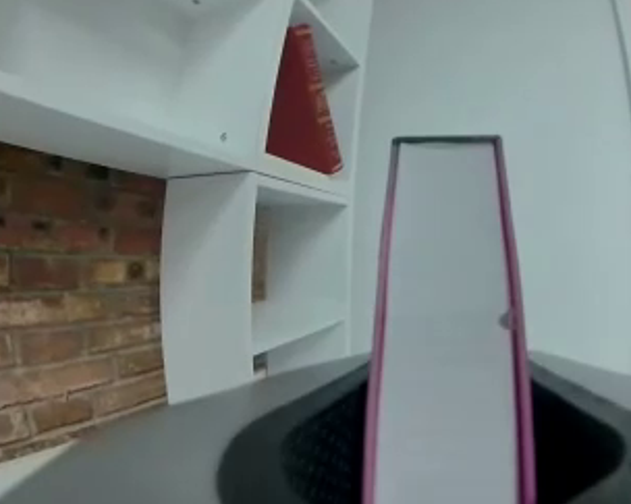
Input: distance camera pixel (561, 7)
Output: 0.622 m
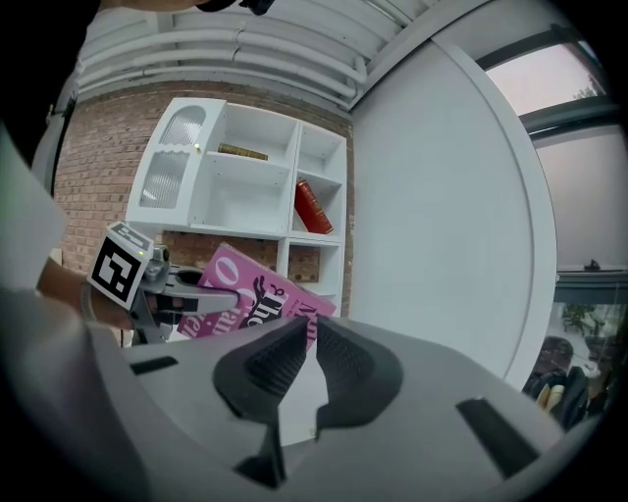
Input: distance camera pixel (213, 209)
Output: 0.704 m
